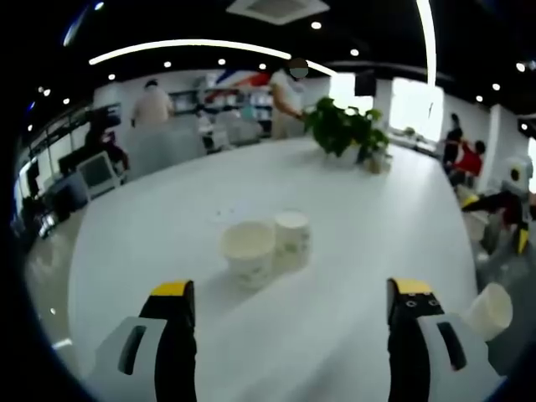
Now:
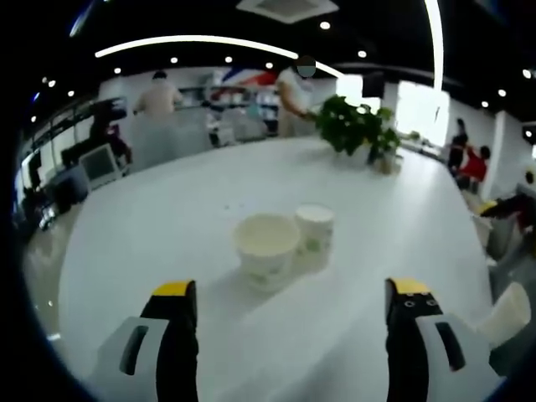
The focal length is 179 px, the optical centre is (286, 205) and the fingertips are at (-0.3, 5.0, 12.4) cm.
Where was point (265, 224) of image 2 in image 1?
[248, 231]
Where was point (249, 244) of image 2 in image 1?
[235, 249]
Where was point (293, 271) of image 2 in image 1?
[274, 270]
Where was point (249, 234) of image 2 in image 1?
[235, 240]
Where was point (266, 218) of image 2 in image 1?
[250, 225]
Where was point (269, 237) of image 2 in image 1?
[250, 242]
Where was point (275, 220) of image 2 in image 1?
[257, 227]
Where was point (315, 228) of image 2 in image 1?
[290, 233]
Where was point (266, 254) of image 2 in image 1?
[249, 257]
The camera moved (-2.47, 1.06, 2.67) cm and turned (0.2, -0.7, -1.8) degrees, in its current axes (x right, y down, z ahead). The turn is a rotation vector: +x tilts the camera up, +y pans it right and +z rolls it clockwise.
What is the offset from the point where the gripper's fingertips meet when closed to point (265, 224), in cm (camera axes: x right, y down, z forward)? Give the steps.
In image 1: (248, 231)
Lens distortion: small
With the camera's turn undone = (248, 231) rotated by (-0.2, 0.7, 1.8) degrees = (249, 230)
Shift in x = 249 − 265 = -16 px
Pixels from centre = 249 − 286 = -37 px
Depth = (focal length × move right − pixels from centre × move ahead) / shift = (179 × (-2.47) − (-37) × 2.67) / (-16) = (-442.13 − (-98.79)) / (-16) = -343.34 / (-16) = 21.5 cm
Right of the camera = (x − centre x) × depth / focal length = (265 − 286) × 21.5 / 179 = -2.5 cm
Down from the camera = (y − centre y) × depth / focal length = (224 − 205) × 21.5 / 179 = 2.3 cm
Offset = (right, down, depth) − fingertips = (-2.5, 2.3, 21.5) − (-0.3, 5.0, 12.4) = (-2.2, -2.7, 9.1) cm
Would the fingertips close on that exact spot? no
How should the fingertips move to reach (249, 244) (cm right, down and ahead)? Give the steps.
In image 1: (235, 249)
Lens distortion: too large to triangulate
Depth by eye ≈ 18.4 cm
Right of the camera = (x − centre x) × depth / focal length = (249 − 286) × 18.4 / 179 = -3.8 cm
Down from the camera = (y − centre y) × depth / focal length = (244 − 205) × 18.4 / 179 = 4.0 cm
Offset = (right, down, depth) − fingertips = (-3.8, 4.0, 18.4) − (-0.3, 5.0, 12.4) = (-3.5, -1.0, 6.0) cm
Would the fingertips close on that exact spot? no
